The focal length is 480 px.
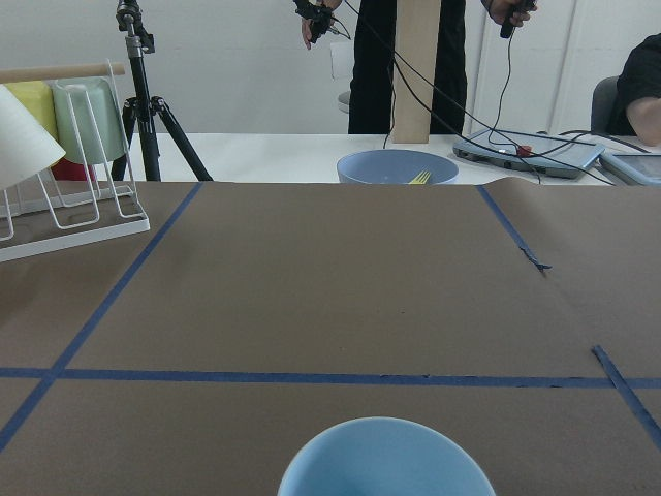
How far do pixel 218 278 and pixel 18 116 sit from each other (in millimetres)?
242

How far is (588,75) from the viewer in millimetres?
2420

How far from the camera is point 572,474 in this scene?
27.0 centimetres

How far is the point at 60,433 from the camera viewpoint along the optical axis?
0.294 meters

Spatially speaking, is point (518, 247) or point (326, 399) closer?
point (326, 399)

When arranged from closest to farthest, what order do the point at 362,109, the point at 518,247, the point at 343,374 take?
the point at 343,374 < the point at 518,247 < the point at 362,109

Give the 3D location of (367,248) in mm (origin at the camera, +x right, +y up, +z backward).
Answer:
(38, 2, -510)

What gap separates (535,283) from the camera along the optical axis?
45.0cm

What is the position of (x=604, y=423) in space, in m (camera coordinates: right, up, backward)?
(0.173, -0.109, -0.303)

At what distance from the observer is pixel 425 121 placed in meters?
1.219

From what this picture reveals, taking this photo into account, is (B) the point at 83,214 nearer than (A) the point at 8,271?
No

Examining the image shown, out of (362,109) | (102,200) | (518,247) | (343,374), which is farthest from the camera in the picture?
(362,109)

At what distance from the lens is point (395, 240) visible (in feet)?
1.730

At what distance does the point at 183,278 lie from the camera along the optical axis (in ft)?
1.493

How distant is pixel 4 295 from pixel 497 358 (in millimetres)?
424

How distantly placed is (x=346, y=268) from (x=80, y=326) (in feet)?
0.783

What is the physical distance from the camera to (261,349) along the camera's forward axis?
364 millimetres

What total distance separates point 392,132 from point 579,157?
443 mm

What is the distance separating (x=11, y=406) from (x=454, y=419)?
288mm

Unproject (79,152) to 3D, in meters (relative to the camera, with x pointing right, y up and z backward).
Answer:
(-0.275, 0.107, -0.523)

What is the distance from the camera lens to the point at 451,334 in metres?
0.382

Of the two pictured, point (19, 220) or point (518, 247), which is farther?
point (19, 220)

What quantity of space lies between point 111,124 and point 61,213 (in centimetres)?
13.4
